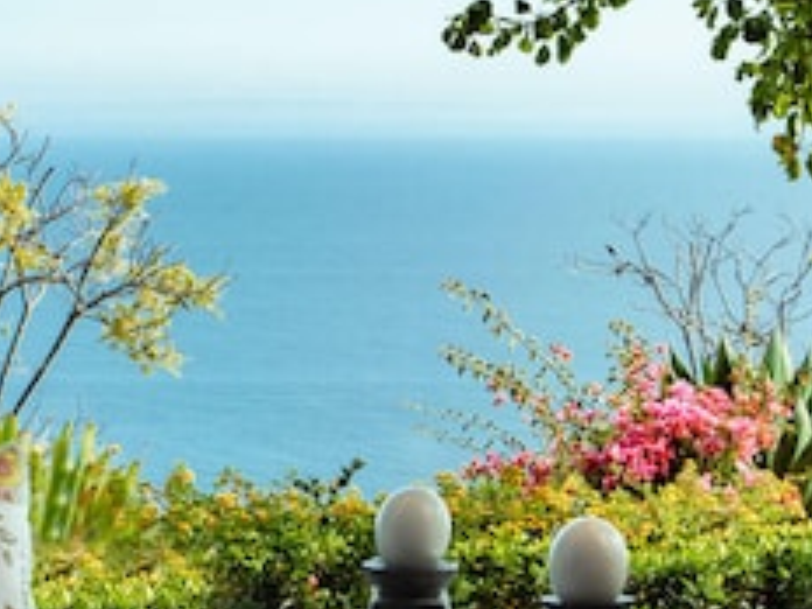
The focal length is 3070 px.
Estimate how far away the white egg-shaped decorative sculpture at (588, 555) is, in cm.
487.1
